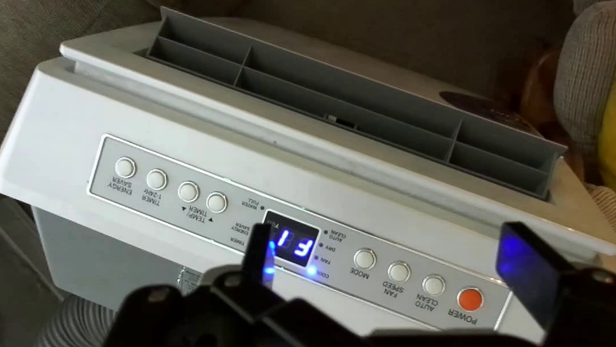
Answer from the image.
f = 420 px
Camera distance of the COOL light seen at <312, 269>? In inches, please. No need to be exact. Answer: ~12 in
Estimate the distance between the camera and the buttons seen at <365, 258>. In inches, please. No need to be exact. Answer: ~12 in
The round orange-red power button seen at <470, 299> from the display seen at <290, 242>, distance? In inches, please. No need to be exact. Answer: ~5 in
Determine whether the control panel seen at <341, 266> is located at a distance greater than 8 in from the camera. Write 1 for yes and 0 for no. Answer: 1
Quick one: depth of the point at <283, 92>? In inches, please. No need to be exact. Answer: ~14 in
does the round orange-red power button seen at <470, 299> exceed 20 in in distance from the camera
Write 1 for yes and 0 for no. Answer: 0
